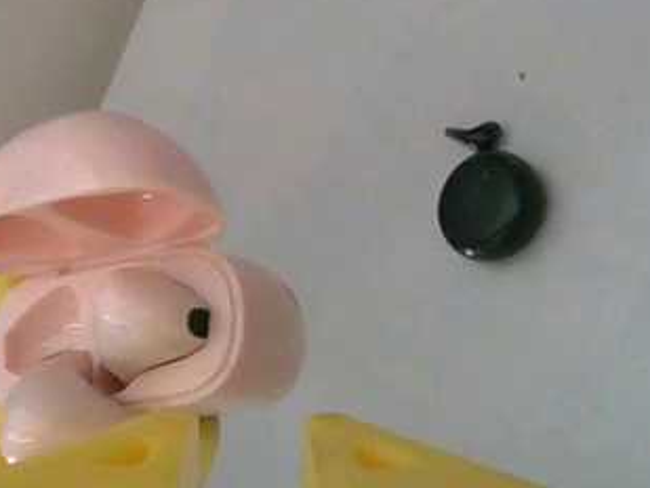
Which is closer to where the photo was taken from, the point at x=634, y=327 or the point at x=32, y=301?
the point at x=32, y=301
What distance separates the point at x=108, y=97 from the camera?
71.5 centimetres
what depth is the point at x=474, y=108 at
40.4 centimetres
